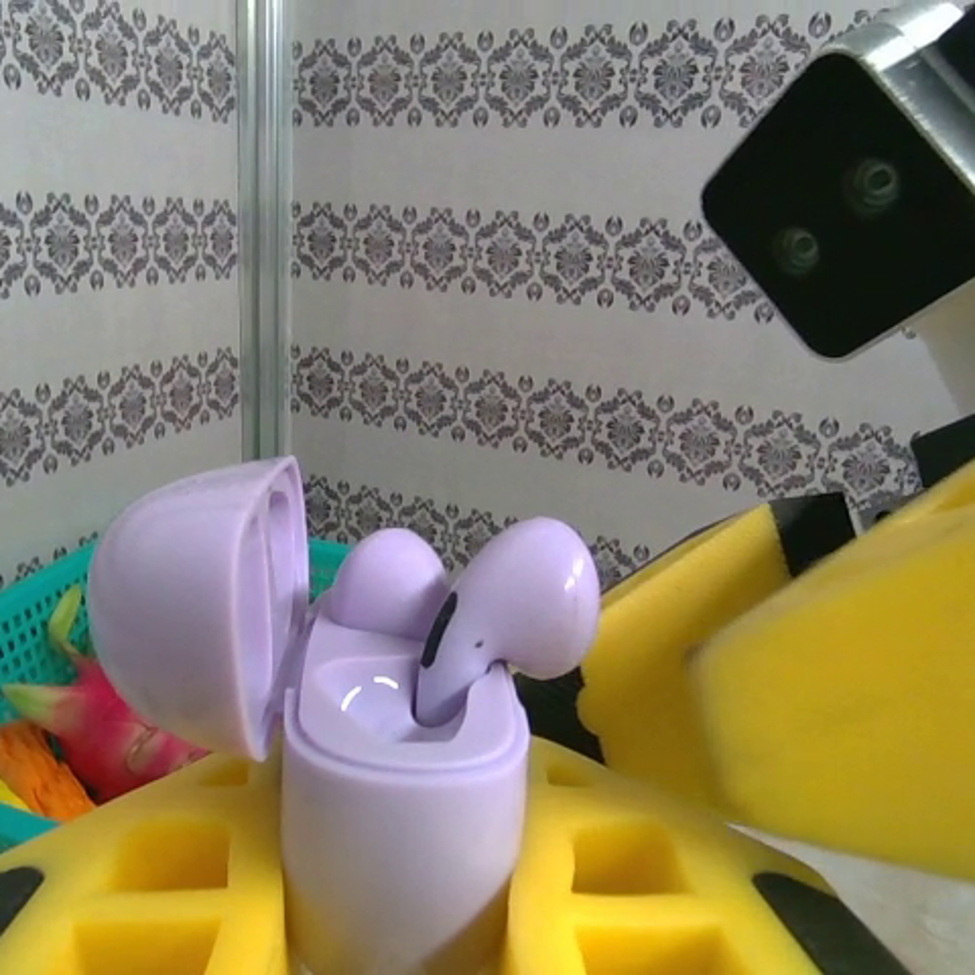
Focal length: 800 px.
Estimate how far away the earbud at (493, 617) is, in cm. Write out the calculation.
Actual size ≈ 1.7 cm
Edges: (426, 646), (596, 575)
Size in the image = sqrt((596 - 426)^2 + (646 - 575)^2) = 184 px
Distance from the camera = focal length * actual size / size in the image = 800 * 1.7 / 184 = 7.4 cm
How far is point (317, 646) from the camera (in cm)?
7.6
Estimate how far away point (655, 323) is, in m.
0.633
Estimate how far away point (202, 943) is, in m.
0.059
